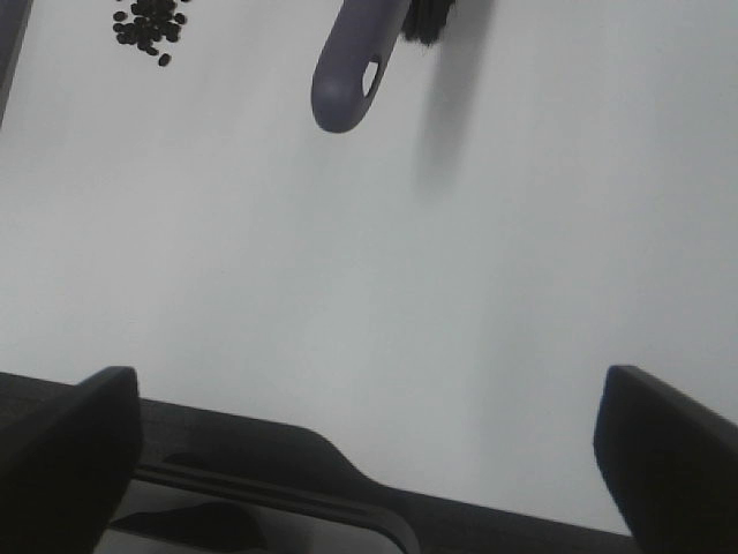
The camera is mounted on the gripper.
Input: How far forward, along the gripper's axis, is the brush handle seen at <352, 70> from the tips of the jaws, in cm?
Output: About 17.6 cm, forward only.
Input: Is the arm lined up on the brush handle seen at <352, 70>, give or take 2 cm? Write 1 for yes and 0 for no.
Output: 0
